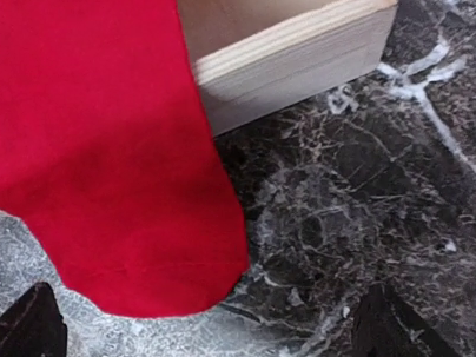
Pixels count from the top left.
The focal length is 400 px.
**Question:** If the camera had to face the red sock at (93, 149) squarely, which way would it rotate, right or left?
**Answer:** left

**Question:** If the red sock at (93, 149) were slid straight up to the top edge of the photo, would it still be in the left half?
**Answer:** yes

